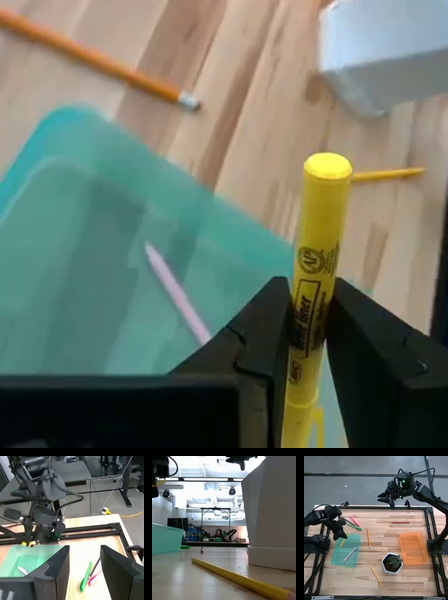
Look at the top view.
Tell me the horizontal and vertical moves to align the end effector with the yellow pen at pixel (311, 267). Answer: Left 0.2cm, up 1.7cm.
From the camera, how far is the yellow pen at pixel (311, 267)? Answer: Around 8.9cm.
